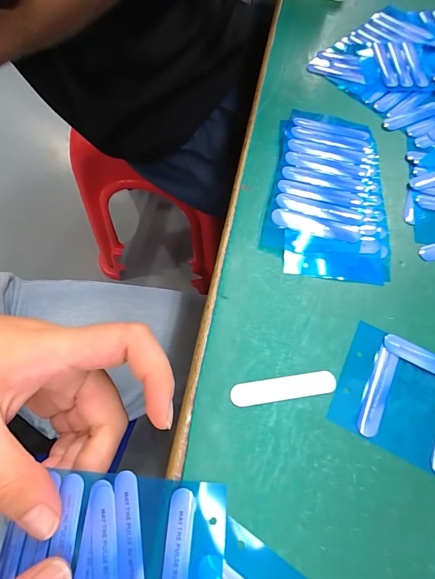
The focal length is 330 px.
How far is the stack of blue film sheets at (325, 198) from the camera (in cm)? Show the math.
Edge pixels: (324, 115), (324, 278)
Real size ≈ 10.1 cm
Size in the image = 278 - 115 = 163 px
Distance = focal length * real size / size in the image = 330 * 10.1 / 163 = 20.4 cm
